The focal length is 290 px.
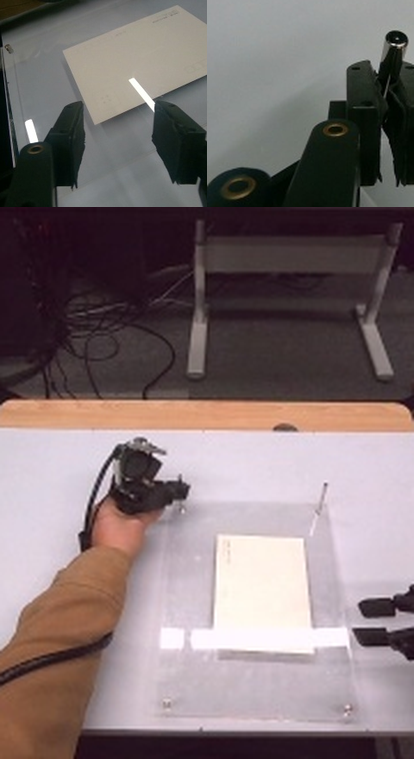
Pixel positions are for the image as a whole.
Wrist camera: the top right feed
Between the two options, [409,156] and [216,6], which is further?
[216,6]

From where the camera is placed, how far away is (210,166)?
0.12 meters

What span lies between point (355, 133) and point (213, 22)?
0.337ft

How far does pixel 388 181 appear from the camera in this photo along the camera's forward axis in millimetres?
118

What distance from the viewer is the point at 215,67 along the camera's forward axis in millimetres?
135

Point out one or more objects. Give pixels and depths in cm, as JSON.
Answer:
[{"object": "short metal pin", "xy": [392, 52], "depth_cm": 8.8}]

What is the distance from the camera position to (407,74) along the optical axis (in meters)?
0.10

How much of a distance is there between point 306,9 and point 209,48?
0.175 ft

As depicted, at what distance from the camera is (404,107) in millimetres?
82

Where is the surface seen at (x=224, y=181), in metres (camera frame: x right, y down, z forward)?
(-0.018, 0.017, 0.065)

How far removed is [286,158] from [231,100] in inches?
1.36

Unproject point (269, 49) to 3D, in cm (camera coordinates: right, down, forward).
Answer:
(-1.9, -2.6, 14.3)

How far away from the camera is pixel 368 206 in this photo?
114mm

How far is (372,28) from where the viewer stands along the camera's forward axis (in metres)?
0.16

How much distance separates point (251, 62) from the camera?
0.14 metres

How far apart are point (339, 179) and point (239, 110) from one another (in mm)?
78

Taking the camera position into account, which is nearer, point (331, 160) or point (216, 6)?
point (331, 160)

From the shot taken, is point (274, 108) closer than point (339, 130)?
No
